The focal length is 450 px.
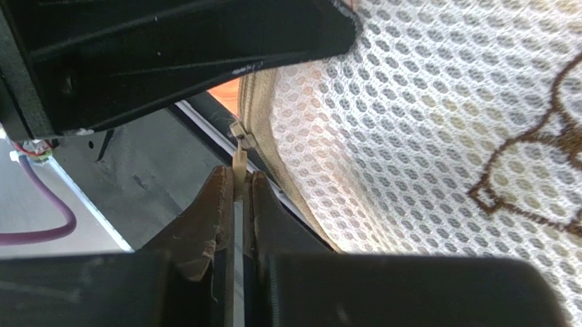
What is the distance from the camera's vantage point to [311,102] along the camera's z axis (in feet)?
0.429

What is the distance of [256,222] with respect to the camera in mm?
99

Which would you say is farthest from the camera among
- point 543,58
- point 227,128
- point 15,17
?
point 227,128

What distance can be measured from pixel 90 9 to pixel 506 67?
9.1 cm

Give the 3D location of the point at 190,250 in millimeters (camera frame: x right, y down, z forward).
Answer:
(-19, 16, 83)

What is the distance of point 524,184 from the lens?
113 mm

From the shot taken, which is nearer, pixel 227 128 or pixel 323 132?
pixel 323 132

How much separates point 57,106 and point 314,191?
7.9cm

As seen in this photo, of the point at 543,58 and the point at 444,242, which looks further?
the point at 444,242

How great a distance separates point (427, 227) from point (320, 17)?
65 mm

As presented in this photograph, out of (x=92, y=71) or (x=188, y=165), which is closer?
(x=92, y=71)

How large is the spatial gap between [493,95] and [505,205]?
28 mm

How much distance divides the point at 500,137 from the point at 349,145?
0.038 metres

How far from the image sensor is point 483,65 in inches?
4.20

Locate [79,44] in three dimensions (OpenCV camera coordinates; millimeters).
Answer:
(-42, -24, 84)

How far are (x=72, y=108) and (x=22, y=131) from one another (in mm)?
12

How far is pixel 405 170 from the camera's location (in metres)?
0.126

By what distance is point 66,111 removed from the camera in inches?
3.88

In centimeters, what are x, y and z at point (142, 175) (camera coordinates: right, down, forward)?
(-10.5, 0.8, 30.9)

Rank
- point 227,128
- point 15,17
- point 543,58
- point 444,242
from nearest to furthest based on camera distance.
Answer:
point 15,17 < point 543,58 < point 444,242 < point 227,128

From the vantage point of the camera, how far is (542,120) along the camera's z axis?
0.105 meters

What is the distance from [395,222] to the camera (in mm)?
136

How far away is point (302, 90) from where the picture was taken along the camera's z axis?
0.428ft
